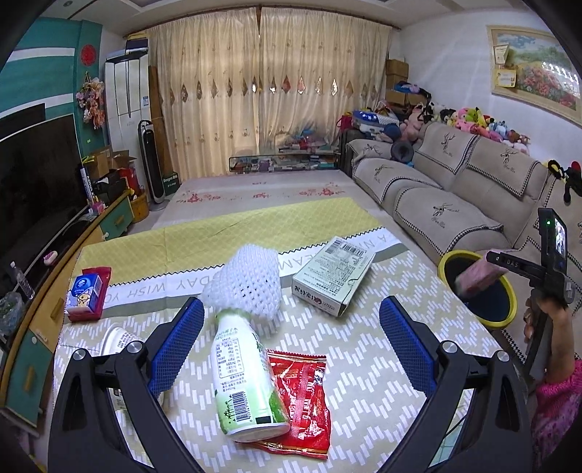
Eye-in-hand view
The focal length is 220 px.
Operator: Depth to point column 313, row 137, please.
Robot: 2.71 m
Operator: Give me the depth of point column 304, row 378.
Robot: 0.20 m
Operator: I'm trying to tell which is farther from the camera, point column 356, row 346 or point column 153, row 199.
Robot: Point column 153, row 199
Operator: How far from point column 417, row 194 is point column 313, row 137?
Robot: 1.81 m
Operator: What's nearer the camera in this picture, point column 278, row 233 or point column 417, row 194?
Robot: Point column 278, row 233
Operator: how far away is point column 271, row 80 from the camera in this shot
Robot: 2.27 m
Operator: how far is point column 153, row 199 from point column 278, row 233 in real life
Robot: 2.38 m
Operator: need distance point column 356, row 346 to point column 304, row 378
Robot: 0.07 m
